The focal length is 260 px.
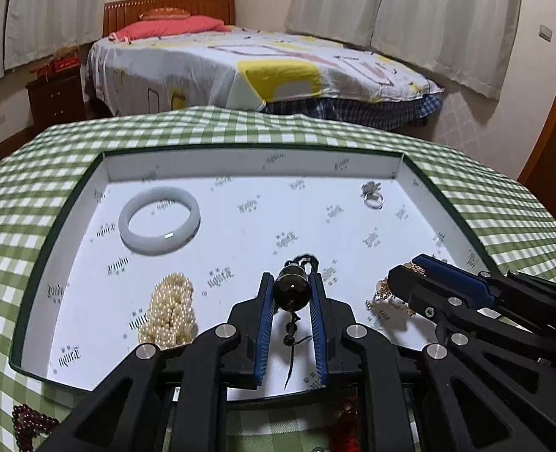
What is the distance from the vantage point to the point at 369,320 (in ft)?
0.511

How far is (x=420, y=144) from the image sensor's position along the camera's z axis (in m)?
0.460

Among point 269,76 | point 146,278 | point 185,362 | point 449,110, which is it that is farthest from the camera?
point 449,110

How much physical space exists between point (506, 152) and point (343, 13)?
4.647ft

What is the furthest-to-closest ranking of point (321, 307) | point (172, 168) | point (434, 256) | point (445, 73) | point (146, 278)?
point (445, 73)
point (172, 168)
point (434, 256)
point (146, 278)
point (321, 307)

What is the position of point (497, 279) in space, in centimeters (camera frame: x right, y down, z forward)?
(12.1, 3.1, 10.5)

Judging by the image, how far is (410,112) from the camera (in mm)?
1066

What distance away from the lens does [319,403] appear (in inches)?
4.59

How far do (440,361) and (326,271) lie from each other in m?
0.125

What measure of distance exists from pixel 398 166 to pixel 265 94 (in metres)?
0.307

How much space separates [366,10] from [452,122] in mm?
930

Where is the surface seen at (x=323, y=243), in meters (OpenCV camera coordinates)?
(0.036, 0.013, 0.203)

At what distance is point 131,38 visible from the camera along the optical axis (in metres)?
1.227

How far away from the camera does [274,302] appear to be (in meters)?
0.113

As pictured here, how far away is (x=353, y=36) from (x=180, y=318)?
6.202 ft

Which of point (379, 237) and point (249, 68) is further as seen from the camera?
point (249, 68)

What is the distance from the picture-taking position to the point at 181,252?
18.0cm

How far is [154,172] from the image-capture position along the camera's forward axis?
23.5 centimetres

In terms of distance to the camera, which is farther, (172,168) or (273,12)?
(273,12)

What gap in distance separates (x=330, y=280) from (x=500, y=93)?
1682 mm

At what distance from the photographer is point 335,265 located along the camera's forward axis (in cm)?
18.7

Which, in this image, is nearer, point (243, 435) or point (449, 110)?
point (243, 435)

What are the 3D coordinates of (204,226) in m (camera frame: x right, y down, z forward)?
(-0.058, 0.001, 0.201)
